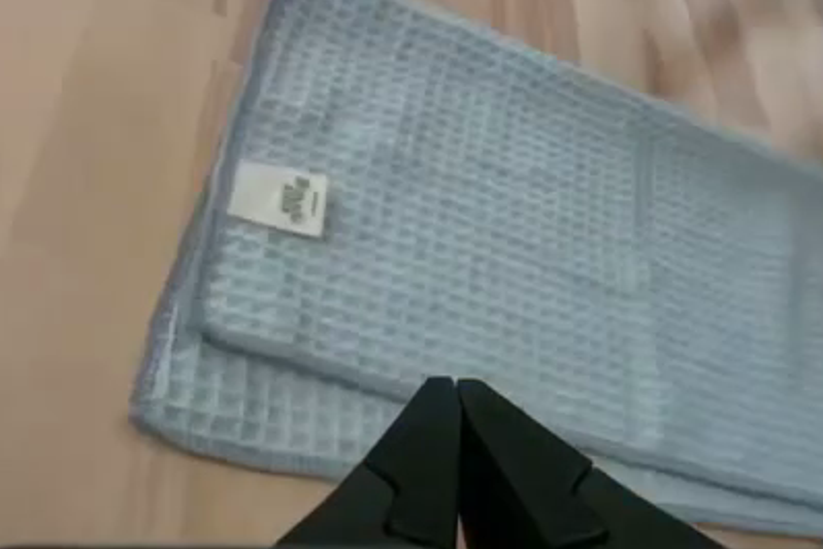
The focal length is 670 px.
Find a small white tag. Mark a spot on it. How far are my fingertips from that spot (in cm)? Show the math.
Where the fingertips would meet: at (459, 422), depth ≈ 11.0 cm
Small white tag: at (279, 195), depth ≈ 23.3 cm
Ahead = object depth - fingertip depth = 23.3 - 11.0 = 12.3 cm
Right of the fingertips ≈ -5.1 cm
Down from the fingertips ≈ -5.8 cm
Distance = √(ahead² + right² + down²) = √(12.3² + (-5.1)² + (-5.8)²) = 14.5 cm
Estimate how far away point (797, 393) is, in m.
0.290
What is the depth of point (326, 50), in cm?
28.2
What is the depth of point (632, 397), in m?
0.249
